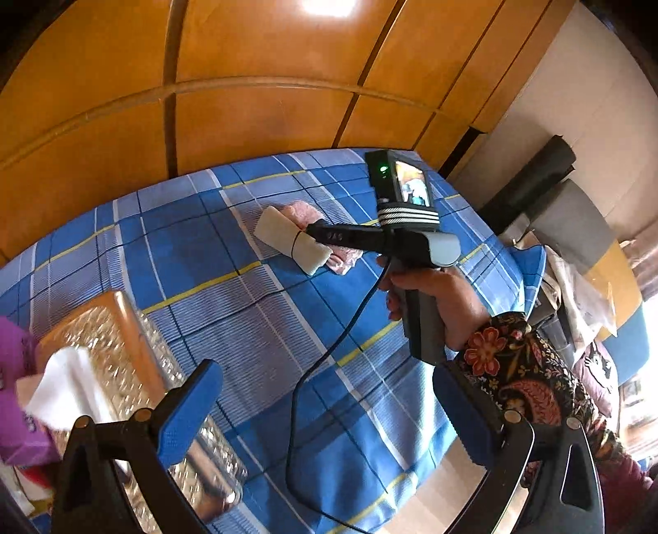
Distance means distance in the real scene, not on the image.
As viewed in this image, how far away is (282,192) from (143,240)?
0.23m

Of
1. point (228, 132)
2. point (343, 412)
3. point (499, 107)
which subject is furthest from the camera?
point (499, 107)

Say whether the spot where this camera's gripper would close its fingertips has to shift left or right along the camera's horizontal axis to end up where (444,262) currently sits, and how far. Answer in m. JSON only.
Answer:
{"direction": "right", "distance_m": 0.102}

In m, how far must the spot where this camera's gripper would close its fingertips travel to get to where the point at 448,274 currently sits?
0.14

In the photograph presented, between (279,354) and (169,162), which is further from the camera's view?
(169,162)

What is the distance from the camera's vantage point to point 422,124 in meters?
0.66

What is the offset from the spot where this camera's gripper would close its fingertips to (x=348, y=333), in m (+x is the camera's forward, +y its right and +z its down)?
(0.171, 0.027, 0.021)

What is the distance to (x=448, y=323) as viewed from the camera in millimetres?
212

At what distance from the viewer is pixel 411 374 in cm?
29.5

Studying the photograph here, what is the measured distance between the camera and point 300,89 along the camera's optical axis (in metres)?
0.36

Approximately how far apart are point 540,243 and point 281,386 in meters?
1.14

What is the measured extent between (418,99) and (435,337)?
26.71 inches

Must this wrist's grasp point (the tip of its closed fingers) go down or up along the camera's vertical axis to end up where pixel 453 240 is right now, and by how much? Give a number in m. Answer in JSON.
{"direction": "up", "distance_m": 0.080}

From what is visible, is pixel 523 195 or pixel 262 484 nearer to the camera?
pixel 262 484

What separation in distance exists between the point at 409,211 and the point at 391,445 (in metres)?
0.25

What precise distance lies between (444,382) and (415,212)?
163 mm

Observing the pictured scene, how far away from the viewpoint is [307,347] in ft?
0.90

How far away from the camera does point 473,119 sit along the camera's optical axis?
77.9cm

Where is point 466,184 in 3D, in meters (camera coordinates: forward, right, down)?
(1.248, 0.831, -0.613)

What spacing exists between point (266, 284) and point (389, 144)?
0.63 metres

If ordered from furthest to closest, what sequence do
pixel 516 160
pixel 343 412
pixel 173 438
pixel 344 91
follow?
pixel 516 160 → pixel 344 91 → pixel 343 412 → pixel 173 438

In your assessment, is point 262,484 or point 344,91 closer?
point 262,484

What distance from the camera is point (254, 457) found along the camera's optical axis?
193 mm

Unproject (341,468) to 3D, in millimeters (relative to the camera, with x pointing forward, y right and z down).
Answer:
(208, 15, 183)

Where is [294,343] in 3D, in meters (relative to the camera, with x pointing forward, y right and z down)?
(0.273, -0.035, 0.062)

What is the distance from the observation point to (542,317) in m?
0.61

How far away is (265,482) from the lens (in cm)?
18.0
